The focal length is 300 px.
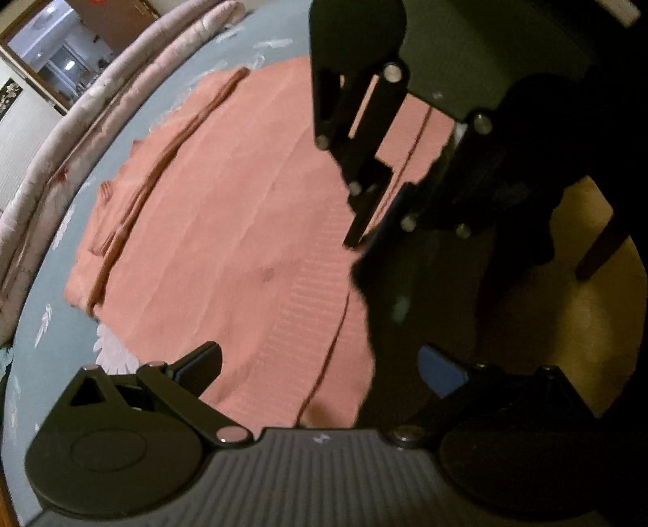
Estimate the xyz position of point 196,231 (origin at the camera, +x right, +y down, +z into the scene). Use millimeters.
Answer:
(-134, -35, 302)

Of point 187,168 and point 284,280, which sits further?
point 187,168

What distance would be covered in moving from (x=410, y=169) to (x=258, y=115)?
23.1 centimetres

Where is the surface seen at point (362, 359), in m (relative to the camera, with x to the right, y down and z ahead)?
(0.024, 0.060, 0.184)

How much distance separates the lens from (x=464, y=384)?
0.254 feet

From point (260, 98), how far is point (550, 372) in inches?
17.35

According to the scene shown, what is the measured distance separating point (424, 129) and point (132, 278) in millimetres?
359

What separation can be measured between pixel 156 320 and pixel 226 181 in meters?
0.166

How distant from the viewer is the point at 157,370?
8.6cm

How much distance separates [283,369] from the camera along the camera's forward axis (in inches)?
7.89

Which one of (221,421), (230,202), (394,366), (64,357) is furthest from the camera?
(64,357)

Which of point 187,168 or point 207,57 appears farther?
point 207,57

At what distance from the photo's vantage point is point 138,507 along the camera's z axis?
3.1cm

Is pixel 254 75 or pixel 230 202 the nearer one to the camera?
pixel 230 202

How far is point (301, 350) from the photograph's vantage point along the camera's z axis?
202 millimetres

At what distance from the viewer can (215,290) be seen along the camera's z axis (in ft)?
0.837

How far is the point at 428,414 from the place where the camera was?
0.065 meters

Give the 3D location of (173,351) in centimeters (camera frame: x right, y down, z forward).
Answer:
(-13.6, 7.9, 24.6)

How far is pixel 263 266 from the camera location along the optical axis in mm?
246

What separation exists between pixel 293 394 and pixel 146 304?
203 mm

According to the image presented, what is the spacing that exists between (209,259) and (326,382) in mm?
163

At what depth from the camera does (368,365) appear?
181 millimetres

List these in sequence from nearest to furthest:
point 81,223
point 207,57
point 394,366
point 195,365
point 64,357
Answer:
point 195,365
point 394,366
point 64,357
point 81,223
point 207,57
